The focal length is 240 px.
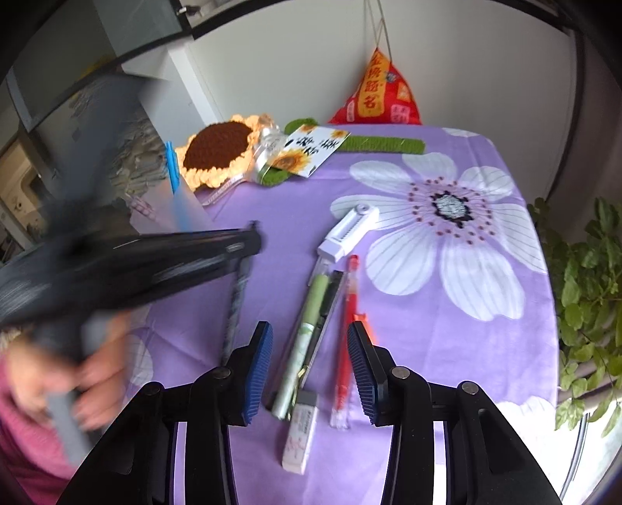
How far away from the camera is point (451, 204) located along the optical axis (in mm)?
223

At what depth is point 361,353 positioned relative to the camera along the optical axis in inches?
3.76

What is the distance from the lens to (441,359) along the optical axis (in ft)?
0.478

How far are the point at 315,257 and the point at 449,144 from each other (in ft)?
0.913

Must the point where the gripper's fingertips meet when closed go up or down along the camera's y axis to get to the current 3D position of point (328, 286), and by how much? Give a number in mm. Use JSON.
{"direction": "up", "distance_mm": 20}

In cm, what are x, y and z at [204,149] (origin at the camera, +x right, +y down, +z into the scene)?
(-17.1, -19.1, 33.3)

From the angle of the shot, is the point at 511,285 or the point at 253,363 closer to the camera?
the point at 253,363

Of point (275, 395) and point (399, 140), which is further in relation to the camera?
point (399, 140)

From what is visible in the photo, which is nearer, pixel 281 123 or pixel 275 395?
pixel 275 395

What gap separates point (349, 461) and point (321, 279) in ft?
0.469

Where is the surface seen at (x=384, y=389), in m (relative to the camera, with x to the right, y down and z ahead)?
(0.026, 0.043, 0.073)

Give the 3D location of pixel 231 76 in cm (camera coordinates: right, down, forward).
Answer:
(-21.6, -53.0, 49.1)

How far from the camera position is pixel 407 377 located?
75 millimetres

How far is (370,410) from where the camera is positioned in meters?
0.074

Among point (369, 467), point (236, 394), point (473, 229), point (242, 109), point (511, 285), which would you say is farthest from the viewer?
point (242, 109)

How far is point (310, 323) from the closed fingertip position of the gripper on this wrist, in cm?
4.8

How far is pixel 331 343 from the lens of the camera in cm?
17.6

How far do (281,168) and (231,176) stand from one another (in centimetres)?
8.2

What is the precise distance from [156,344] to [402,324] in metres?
0.245

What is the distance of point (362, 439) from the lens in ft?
0.420

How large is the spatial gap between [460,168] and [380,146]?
116 mm

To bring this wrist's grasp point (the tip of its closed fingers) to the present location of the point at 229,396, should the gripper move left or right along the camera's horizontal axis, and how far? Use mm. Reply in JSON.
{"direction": "left", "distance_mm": 26}

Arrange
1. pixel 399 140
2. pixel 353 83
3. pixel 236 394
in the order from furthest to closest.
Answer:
pixel 353 83, pixel 399 140, pixel 236 394

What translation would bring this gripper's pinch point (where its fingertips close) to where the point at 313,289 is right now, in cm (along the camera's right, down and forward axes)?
(0.3, -1.7, 6.3)

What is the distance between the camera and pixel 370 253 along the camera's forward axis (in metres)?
0.215

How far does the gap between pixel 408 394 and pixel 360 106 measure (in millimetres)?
493

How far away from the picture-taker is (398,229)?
8.76 inches
